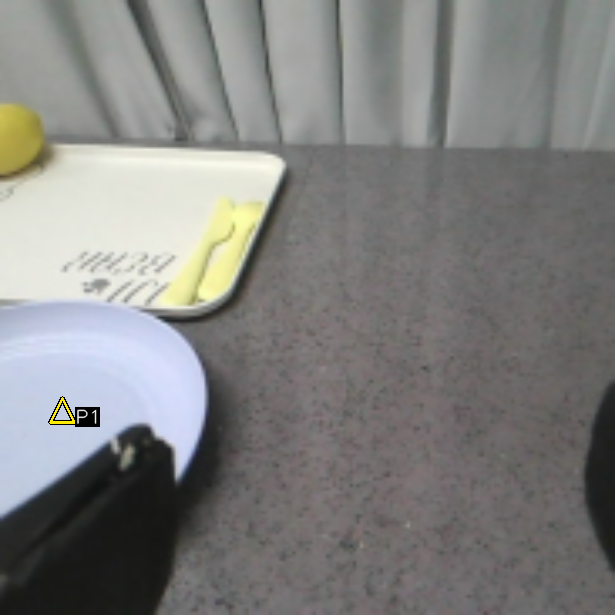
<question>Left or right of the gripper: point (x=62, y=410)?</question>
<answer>left</answer>
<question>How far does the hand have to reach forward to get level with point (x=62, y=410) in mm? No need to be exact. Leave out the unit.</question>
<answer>236</answer>
